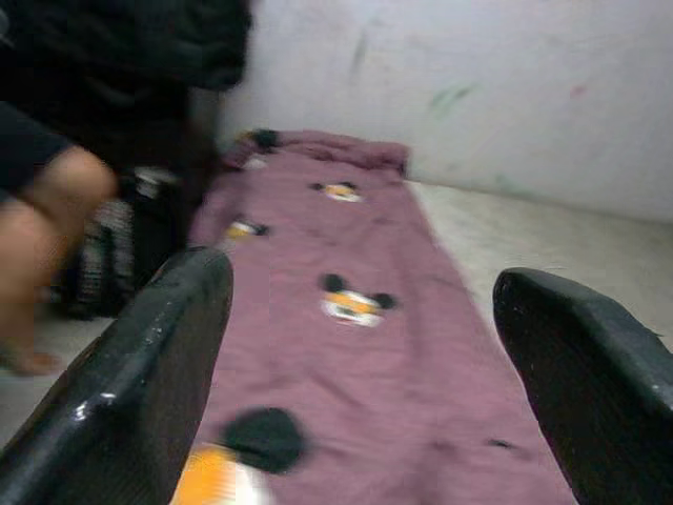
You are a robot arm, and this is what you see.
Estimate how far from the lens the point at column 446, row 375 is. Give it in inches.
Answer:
Roughly 24.2 inches.
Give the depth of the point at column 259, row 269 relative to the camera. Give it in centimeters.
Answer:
It's roughly 78.0 centimeters from the lens.
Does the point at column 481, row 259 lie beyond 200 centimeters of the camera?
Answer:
no
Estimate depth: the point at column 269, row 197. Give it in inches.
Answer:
Approximately 40.8 inches.
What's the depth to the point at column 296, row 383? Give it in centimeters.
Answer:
55.9 centimeters.
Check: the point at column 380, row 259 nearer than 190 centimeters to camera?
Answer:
yes
